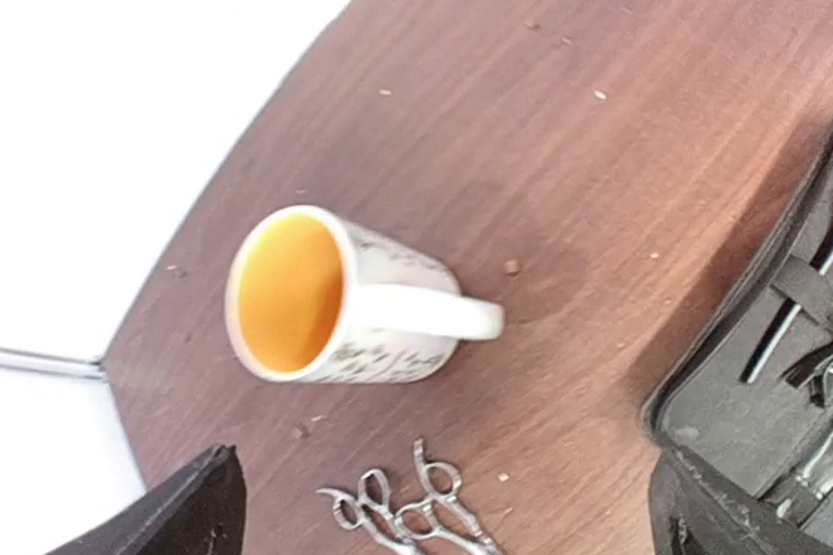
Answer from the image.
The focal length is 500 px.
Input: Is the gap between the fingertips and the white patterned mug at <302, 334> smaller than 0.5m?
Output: yep
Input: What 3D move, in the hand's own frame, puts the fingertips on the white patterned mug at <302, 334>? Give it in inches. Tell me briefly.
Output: You'd move 3.2in left, 3.3in down and 6.2in forward.
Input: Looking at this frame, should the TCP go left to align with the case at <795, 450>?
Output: nope
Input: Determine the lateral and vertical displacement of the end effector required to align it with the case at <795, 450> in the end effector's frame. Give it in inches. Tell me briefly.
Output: It's 7.1in right and 4.0in down in the gripper's frame.
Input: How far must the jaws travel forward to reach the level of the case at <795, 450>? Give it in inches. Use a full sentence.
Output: Depth-wise, along the approach, the case at <795, 450> lies in front of the fingers by 2.8in.
